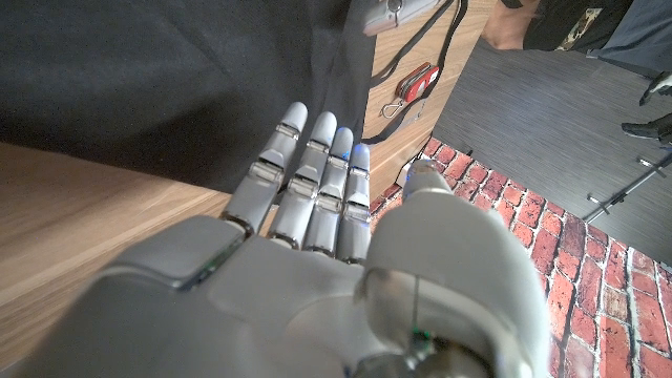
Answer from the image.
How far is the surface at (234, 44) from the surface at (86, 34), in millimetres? Roughly 81 mm.
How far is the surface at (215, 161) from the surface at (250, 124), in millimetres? Roughly 45 mm.
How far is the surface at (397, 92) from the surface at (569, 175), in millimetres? Roughly 1777 mm.
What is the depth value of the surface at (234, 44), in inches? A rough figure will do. Close to 7 in.
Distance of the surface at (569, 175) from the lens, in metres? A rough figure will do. The surface at (569, 175) sits about 1.54 m away.
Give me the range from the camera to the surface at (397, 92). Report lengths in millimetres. Around 452 mm.
